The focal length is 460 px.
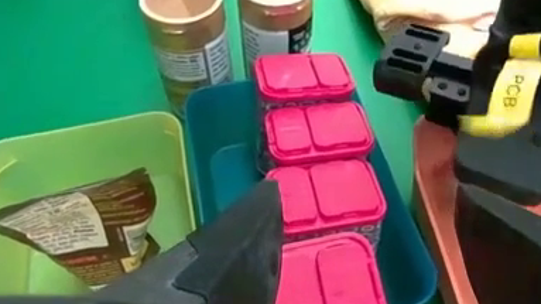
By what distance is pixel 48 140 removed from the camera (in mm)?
324

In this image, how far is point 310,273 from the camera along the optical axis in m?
0.194

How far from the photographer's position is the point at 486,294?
8.8cm

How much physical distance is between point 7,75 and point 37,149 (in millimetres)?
167

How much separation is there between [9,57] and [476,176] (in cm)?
44.6

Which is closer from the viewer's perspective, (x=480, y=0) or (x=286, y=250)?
(x=286, y=250)

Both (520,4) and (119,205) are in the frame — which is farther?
(119,205)

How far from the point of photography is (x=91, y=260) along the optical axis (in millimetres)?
297

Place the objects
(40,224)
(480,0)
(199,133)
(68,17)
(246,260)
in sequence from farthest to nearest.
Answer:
(68,17) > (480,0) > (199,133) > (40,224) > (246,260)

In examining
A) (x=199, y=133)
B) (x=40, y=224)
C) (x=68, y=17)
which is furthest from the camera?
(x=68, y=17)

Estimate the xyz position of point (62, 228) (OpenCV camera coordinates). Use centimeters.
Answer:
(-11.8, 4.3, 28.3)

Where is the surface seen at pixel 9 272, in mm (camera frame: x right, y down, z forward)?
(-162, 75, 315)

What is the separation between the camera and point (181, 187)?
36.9 centimetres

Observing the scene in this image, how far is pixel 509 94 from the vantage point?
7.65 inches

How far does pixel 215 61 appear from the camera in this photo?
354mm

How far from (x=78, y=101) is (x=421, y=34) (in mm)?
307

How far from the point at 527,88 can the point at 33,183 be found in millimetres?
324

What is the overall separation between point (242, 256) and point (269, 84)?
0.237 metres

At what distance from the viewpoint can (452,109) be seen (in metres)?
0.260

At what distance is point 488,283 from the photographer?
0.087 meters

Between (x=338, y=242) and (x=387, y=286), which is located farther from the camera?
(x=387, y=286)

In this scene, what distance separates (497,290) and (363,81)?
365mm

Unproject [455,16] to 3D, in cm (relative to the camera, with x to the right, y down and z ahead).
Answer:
(17.0, -12.5, 39.5)
